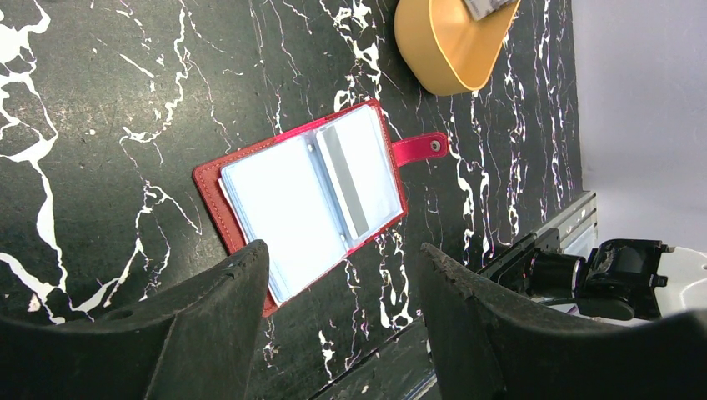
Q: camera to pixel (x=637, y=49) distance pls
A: 56.3 centimeters
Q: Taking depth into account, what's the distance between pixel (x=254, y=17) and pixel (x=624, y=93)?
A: 63.4 centimeters
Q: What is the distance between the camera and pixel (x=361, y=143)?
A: 27.3 centimeters
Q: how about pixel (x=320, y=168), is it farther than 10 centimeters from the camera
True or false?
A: true
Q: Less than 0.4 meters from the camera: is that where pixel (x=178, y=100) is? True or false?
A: true
